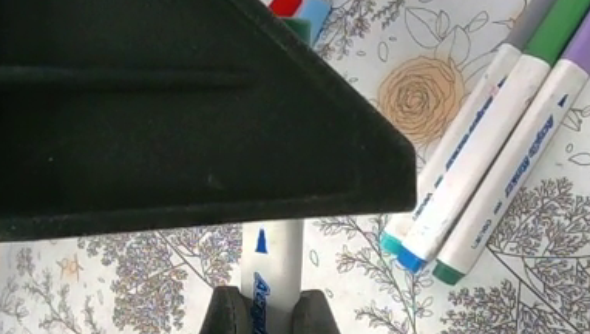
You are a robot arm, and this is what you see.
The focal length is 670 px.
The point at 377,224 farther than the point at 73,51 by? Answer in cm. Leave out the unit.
17.8
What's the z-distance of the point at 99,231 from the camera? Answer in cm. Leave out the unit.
10.2
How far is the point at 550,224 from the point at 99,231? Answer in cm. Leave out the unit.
18.9
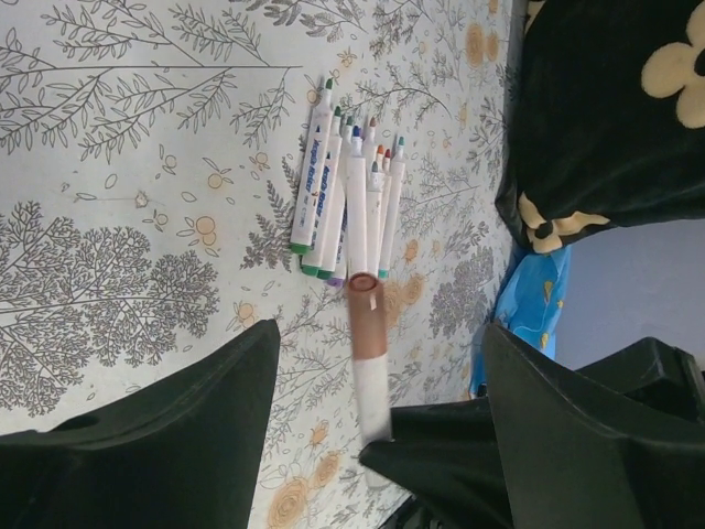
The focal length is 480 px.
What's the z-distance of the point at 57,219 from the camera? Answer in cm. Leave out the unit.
20.5
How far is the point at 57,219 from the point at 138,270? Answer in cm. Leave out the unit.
4.2
